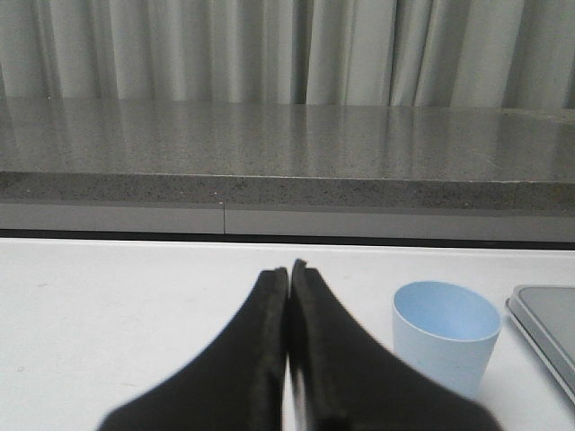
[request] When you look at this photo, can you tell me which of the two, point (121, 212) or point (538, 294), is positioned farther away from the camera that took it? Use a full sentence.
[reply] In terms of distance to the camera, between point (121, 212) and point (538, 294) the larger belongs to point (121, 212).
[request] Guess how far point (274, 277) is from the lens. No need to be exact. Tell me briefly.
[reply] The picture puts point (274, 277) at a depth of 12 cm.
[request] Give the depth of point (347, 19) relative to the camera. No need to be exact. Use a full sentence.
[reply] Relative to the camera, point (347, 19) sits at a depth of 113 cm.
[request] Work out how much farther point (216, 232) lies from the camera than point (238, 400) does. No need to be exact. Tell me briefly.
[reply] Depth-wise, point (216, 232) exceeds point (238, 400) by 55 cm.
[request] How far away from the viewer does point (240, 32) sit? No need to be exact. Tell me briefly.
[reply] The depth of point (240, 32) is 112 cm.
